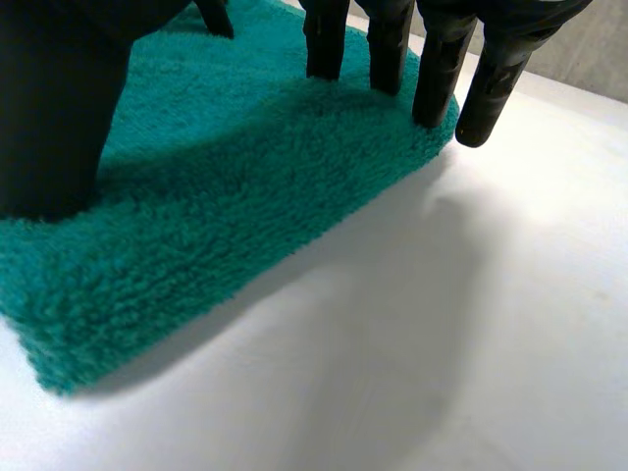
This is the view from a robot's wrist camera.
the camera and point (x=570, y=89) less than 12in apart?
=> nope
the camera and point (x=456, y=157) less than 6in apart?
=> nope
the camera and point (x=601, y=191) less than 5.4in apart?
=> nope
